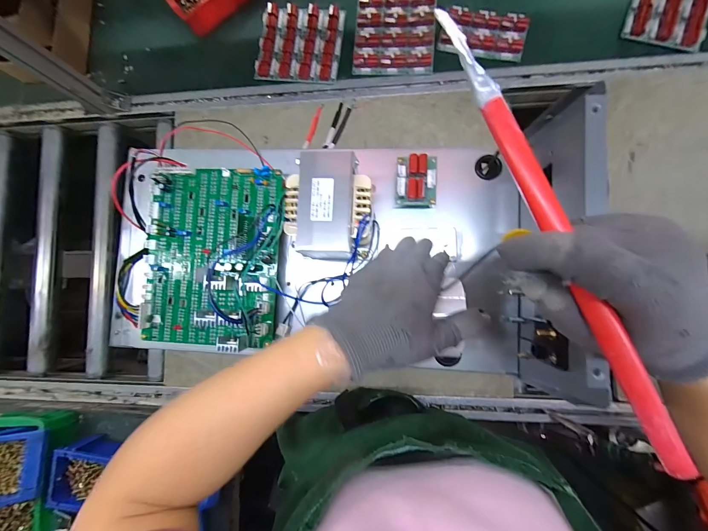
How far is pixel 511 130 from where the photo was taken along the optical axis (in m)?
0.176

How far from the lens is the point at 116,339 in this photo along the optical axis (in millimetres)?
381

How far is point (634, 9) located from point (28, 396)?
147.7cm

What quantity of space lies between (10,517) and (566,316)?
3.334 feet

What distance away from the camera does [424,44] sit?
0.622 meters

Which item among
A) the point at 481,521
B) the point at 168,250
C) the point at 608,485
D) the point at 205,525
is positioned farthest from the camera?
the point at 205,525

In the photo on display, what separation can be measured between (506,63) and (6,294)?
51.22 inches

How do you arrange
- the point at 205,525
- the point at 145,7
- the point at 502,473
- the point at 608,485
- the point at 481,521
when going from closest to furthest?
the point at 481,521 → the point at 502,473 → the point at 608,485 → the point at 205,525 → the point at 145,7

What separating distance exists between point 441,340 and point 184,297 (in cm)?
29.8

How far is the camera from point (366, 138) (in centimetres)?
63.1

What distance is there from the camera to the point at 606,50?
22.94 inches

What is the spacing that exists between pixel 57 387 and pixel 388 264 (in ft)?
2.846

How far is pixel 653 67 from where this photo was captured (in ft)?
1.905

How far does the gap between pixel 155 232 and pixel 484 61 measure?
682 millimetres

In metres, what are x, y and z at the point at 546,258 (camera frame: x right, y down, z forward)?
(0.100, -0.003, 0.158)

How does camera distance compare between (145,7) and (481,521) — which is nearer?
(481,521)

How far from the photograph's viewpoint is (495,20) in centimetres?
60.8

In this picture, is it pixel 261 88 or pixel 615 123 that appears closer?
pixel 615 123

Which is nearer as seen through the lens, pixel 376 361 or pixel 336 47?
pixel 376 361

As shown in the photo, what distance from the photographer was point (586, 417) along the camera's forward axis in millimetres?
564

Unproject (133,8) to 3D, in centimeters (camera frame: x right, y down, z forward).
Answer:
(-53.7, -62.6, 74.2)

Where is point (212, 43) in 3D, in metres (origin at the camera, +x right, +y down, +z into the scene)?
(-0.331, -0.519, 0.712)

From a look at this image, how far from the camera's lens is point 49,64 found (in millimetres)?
592
